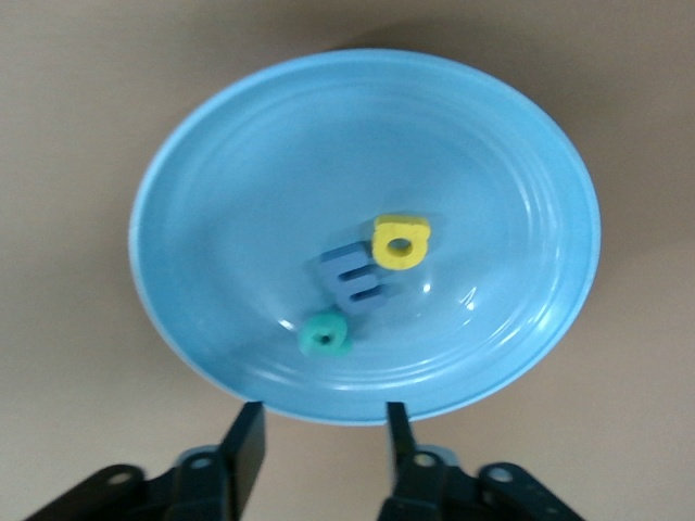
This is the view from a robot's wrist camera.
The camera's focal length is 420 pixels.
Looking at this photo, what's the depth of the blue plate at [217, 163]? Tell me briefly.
Roughly 0.162 m.
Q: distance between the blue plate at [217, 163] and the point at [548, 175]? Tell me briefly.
Roughly 0.127 m in a straight line.
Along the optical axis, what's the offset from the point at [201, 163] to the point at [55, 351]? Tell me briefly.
By about 0.079 m.
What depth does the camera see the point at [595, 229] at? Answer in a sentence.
It's about 0.164 m away.
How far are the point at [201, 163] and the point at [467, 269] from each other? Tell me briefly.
Around 0.125 m.
